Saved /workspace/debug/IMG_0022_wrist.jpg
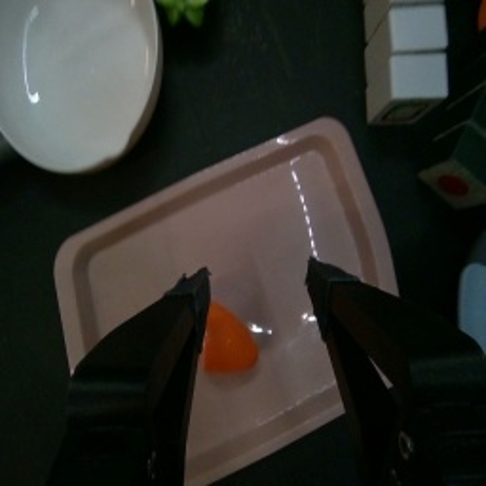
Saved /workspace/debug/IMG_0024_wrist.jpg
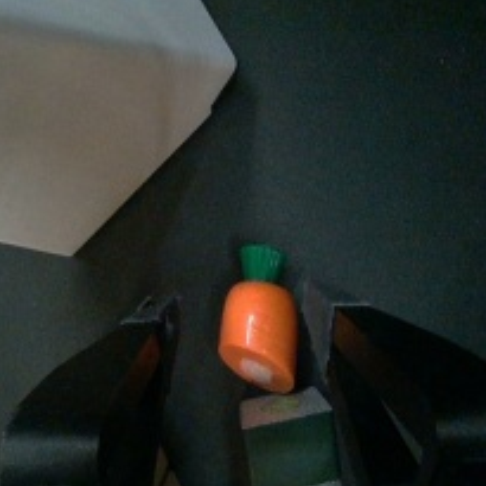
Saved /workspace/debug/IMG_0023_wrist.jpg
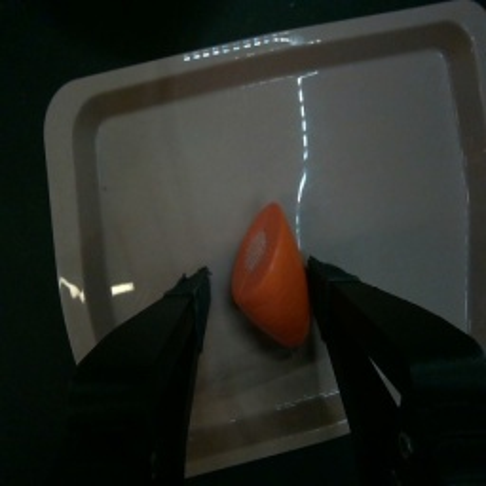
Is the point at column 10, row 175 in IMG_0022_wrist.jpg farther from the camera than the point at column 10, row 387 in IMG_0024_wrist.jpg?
yes

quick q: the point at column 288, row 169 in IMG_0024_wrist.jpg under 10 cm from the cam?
no

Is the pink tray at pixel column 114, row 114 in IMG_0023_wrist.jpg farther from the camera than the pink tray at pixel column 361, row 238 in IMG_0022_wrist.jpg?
no

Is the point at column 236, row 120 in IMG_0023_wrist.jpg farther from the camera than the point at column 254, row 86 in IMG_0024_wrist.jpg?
no

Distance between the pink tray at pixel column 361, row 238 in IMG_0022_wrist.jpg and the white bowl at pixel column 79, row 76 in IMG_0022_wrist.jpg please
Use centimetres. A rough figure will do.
22 cm

